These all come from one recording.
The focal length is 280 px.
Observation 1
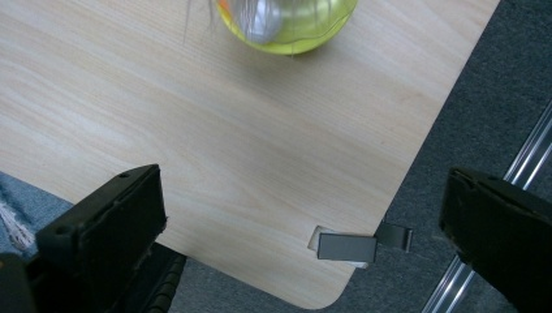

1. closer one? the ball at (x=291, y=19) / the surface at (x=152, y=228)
the surface at (x=152, y=228)
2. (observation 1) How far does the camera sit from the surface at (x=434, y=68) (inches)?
8.1 in
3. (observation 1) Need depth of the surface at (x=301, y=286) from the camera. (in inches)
8.8 in
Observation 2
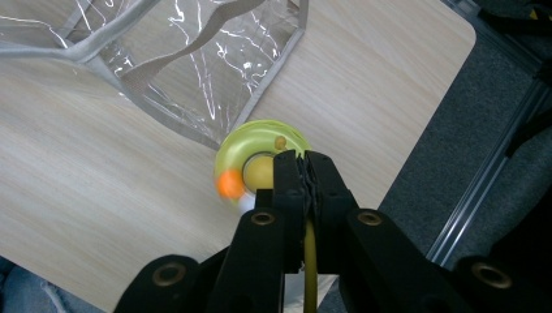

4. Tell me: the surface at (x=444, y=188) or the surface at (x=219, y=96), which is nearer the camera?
the surface at (x=219, y=96)
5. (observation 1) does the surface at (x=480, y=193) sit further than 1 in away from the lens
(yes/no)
yes
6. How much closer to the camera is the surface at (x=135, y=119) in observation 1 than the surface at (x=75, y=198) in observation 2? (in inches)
5.5 in
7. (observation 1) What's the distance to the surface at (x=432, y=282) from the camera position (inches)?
37.3 in
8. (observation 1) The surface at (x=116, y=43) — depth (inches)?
7.9 in
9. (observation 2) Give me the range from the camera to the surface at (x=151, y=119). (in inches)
14.1 in
